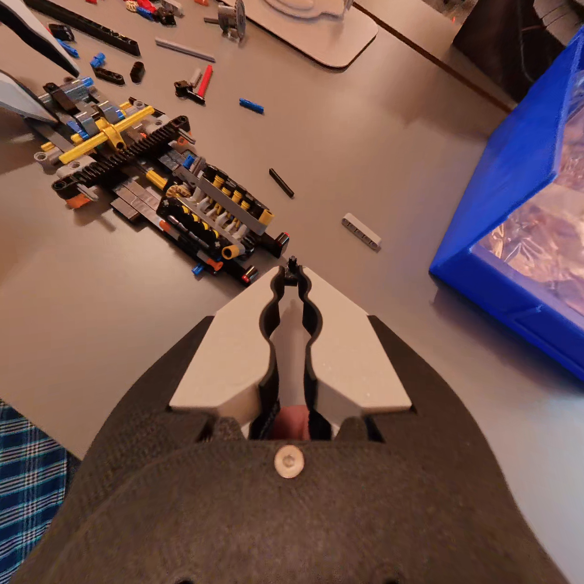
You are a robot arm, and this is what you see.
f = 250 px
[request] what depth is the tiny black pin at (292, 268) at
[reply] ~0.148 meters
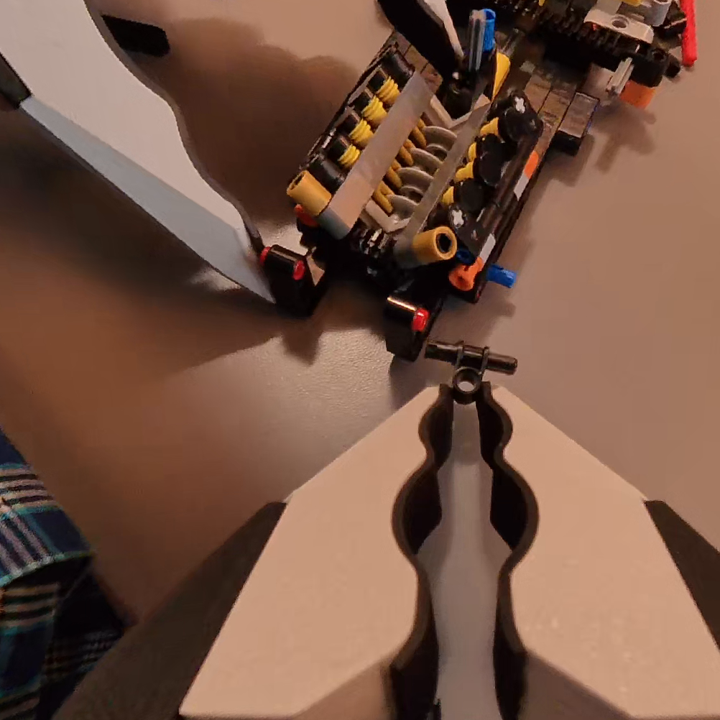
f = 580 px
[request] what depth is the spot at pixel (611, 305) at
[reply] ~0.172 meters
